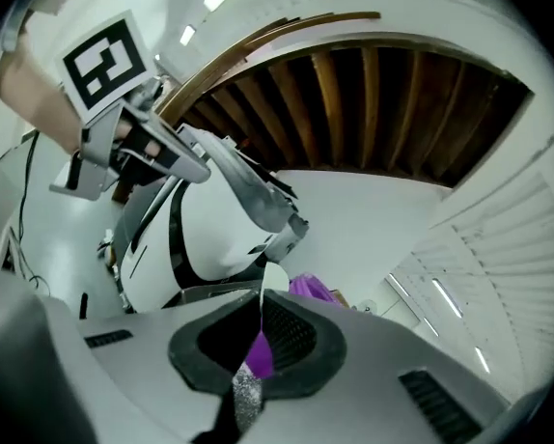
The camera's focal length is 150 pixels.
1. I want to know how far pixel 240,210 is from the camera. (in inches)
Approximately 17 inches.
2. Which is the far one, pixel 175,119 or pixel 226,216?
The more distant is pixel 175,119.
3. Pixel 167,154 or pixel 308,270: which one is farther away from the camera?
Pixel 308,270, I'd say.
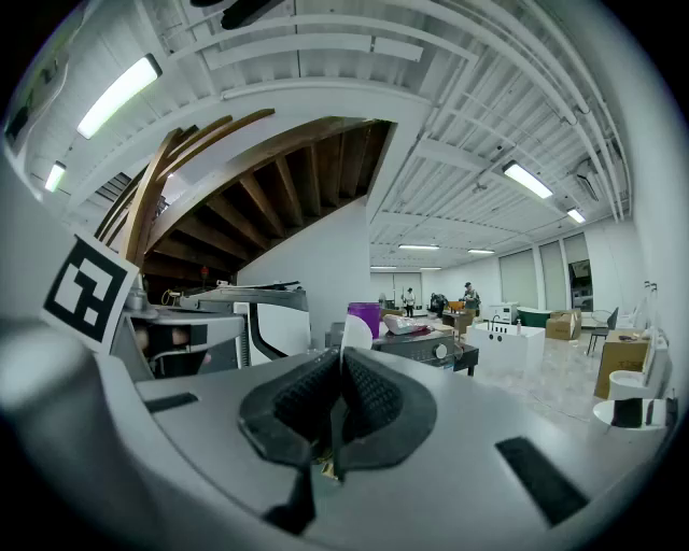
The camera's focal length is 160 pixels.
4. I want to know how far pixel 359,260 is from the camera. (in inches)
Approximately 89 inches.
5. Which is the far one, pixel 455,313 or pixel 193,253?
The more distant is pixel 455,313.
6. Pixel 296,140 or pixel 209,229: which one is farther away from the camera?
Pixel 209,229, I'd say.
